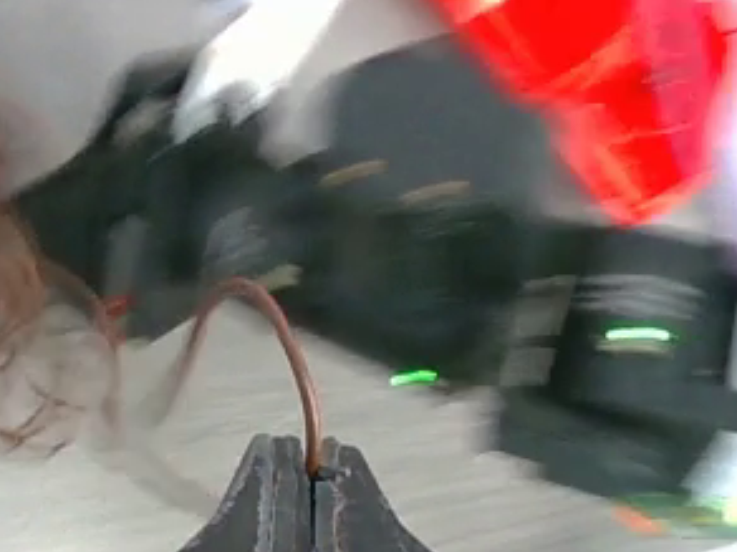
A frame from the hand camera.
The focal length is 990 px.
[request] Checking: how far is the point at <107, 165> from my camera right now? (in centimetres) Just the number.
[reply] 35.2
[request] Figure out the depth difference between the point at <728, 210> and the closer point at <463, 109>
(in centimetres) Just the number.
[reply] 61.9
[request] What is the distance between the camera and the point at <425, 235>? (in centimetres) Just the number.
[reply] 27.1
